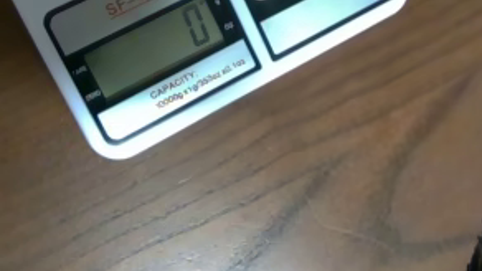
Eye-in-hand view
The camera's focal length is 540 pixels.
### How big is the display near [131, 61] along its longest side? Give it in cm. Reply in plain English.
The span of the display near [131, 61] along its longest direction is 5.1 cm.

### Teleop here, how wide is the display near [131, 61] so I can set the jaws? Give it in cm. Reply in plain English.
Measured across, the display near [131, 61] comes to 2.0 cm.

